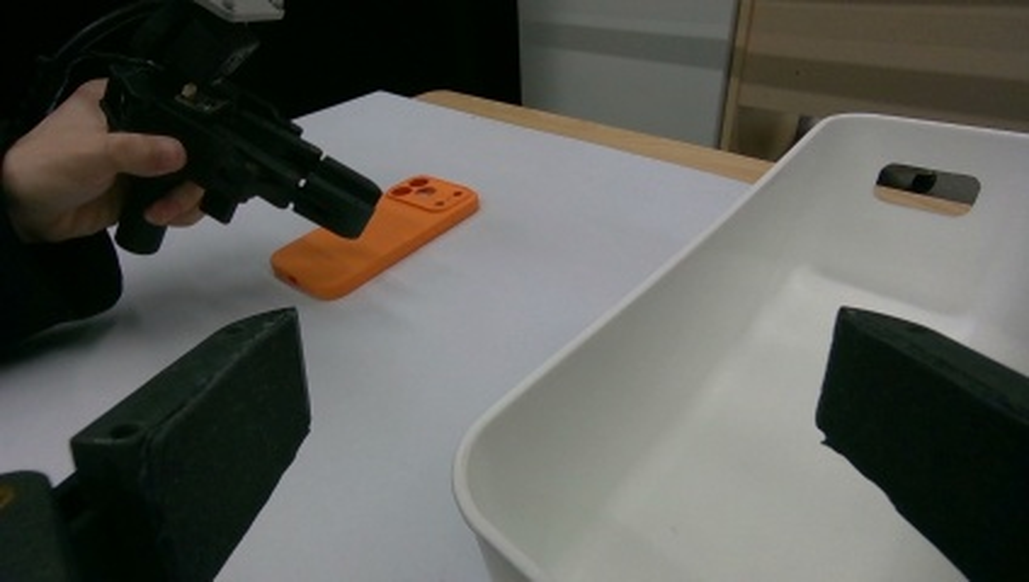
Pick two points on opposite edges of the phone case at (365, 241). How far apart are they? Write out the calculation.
True size ≈ 15.1 cm
Edge pixels: (288, 284), (468, 187)
Apparent size = √((468 - 288)² + (284 - 187)²) = 204 px
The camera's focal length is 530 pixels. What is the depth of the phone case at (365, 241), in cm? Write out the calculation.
Distance from the camera = focal length × true size / apparent size = 530 × 15.1 / 204 = 39.2 cm
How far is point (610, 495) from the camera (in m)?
0.20
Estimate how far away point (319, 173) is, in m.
0.31
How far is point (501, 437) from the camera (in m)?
0.13
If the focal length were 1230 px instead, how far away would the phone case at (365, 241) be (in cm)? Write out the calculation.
Distance from the camera = focal length × true size / apparent size = 1230 × 15.1 / 204 = 91.0 cm
